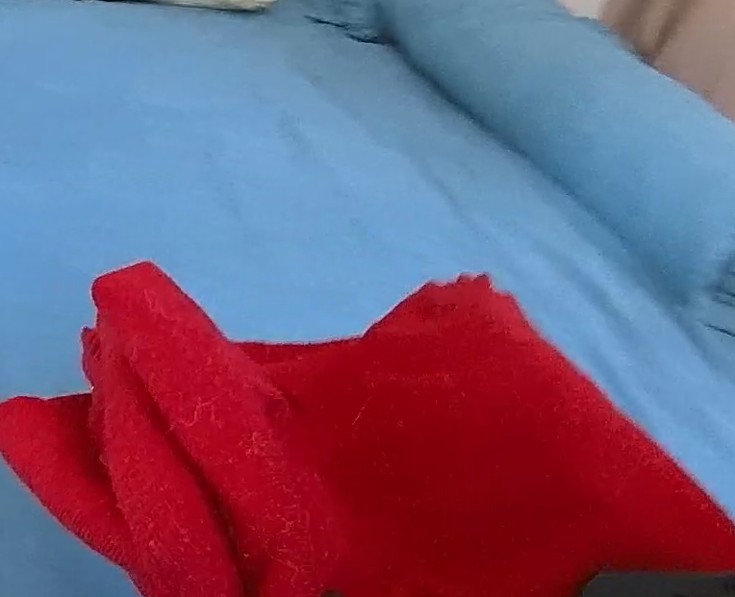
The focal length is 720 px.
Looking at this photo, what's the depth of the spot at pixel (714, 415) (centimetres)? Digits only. 54.7
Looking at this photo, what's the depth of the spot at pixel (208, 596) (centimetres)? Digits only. 13.3
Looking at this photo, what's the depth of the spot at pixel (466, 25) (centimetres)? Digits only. 97.5
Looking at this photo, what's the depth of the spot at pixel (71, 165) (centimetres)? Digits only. 50.0
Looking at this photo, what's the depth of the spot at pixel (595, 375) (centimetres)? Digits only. 51.9
